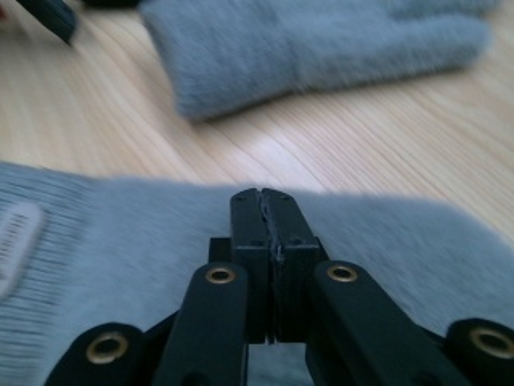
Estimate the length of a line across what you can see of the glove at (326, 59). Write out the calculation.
Physical size ≈ 16.9 cm
Edge pixels: (161, 59), (474, 59)
Size in the image = 474 − 161 = 313 px
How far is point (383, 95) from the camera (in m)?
0.192
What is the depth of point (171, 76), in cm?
17.3
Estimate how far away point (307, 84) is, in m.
0.184
